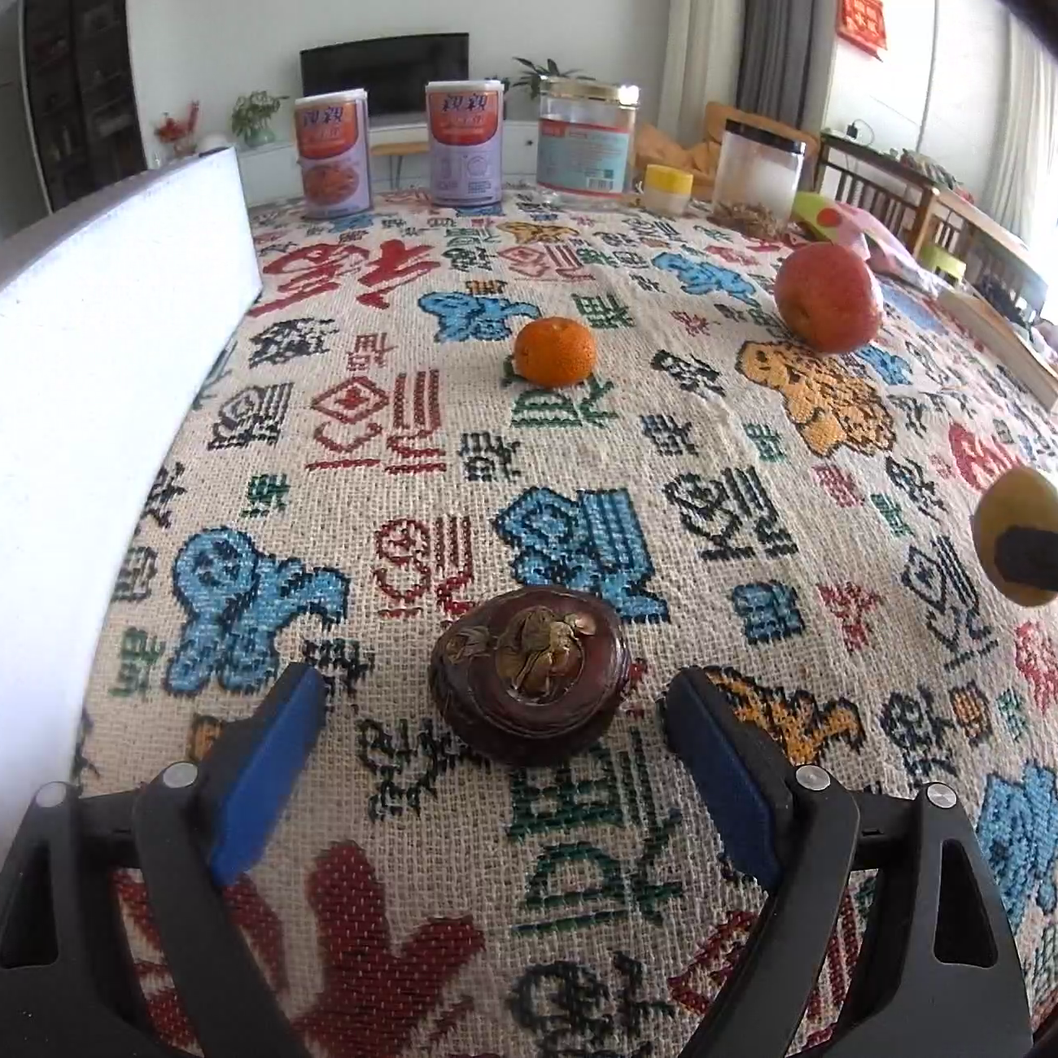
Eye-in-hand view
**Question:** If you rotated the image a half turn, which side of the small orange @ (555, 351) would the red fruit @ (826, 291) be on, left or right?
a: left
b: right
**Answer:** a

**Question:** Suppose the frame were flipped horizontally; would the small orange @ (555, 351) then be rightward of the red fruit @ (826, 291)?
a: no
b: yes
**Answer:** b

